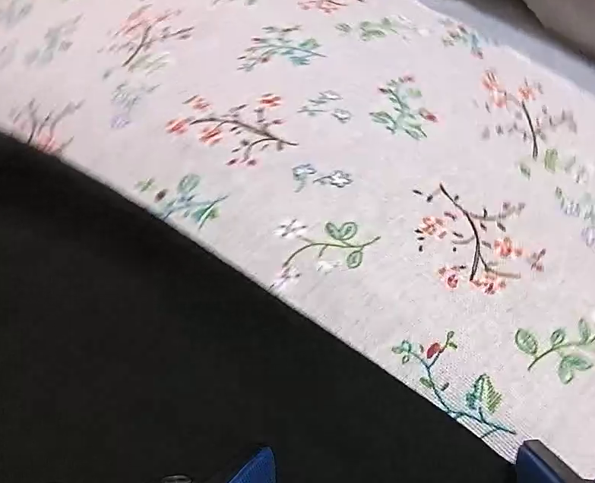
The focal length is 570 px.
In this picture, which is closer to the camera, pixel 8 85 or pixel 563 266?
pixel 563 266

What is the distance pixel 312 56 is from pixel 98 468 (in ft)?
0.677

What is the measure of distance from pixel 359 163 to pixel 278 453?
11.6 cm

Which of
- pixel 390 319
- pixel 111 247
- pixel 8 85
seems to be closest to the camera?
pixel 390 319

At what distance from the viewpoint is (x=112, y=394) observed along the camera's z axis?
0.495 feet

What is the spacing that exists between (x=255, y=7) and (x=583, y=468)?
0.908ft

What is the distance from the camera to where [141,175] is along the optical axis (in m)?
0.213

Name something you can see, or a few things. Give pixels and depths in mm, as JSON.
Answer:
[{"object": "pants", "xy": [40, 339], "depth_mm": 173}]

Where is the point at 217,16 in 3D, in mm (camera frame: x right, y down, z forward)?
(-47, -124, 294)

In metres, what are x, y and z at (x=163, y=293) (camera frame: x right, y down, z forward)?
(-0.044, 0.016, 0.180)

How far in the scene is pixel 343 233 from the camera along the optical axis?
190mm

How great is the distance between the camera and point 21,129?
23.7cm

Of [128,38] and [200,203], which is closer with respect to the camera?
[200,203]

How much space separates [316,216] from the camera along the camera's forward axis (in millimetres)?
196

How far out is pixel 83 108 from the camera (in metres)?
0.243

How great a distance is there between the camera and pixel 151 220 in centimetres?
19.6

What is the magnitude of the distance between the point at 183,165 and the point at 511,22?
8.24 inches

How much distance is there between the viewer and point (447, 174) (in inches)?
8.25
